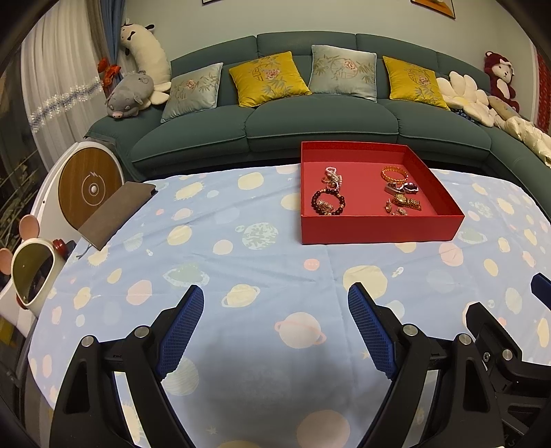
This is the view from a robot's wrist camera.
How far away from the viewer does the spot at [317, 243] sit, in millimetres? 275 millimetres
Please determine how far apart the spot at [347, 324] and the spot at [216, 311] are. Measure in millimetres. 144 millimetres
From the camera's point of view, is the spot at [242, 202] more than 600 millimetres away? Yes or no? No
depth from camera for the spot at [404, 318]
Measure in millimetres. 186 millimetres
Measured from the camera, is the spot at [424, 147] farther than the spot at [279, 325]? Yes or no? Yes
